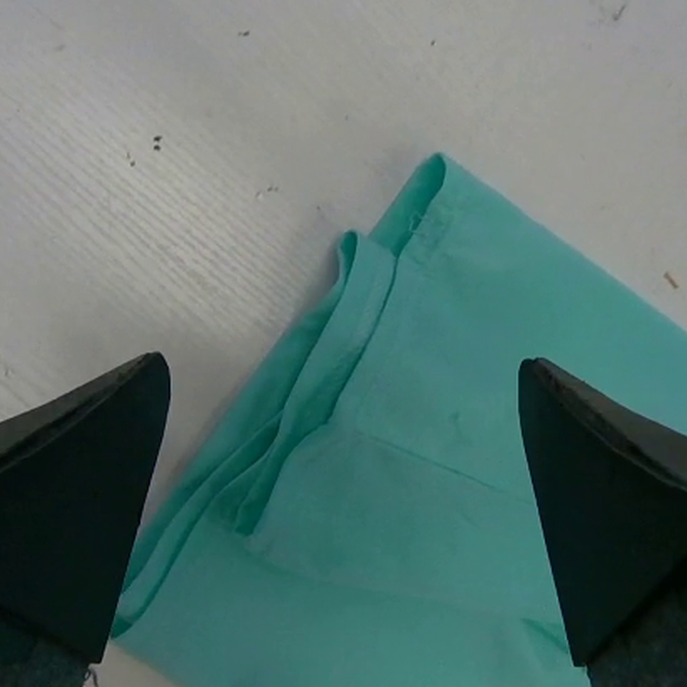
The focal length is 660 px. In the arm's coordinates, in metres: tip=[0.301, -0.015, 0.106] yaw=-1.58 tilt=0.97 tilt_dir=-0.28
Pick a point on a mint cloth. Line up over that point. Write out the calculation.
Mint cloth: pixel (346, 540)
Spot straight below the gripper: (258, 347)
Gap right in the image: about 0.033 m
Gap up in the image: about -0.072 m
Image right, in the arm's axes = (cos(yaw), sin(yaw)) = (cos(-1.58), sin(-1.58)) = (-0.009, -1.000)
Image up, in the arm's axes = (-sin(yaw), cos(yaw)) = (1.000, -0.009)
Move = gap right * image right + gap up * image up = 0.033 * (-0.009, -1.000) + (-0.072) * (1.000, -0.009) = (-0.072, -0.032) m
New position = tip + move = (0.301, -0.015) + (-0.072, -0.032) = (0.229, -0.047) m
Distance to move = sqrt((-0.072)^2 + (-0.032)^2) = 0.079 m
Already lined up (within 0.02 m)? 0.079 >= 0.02, so no
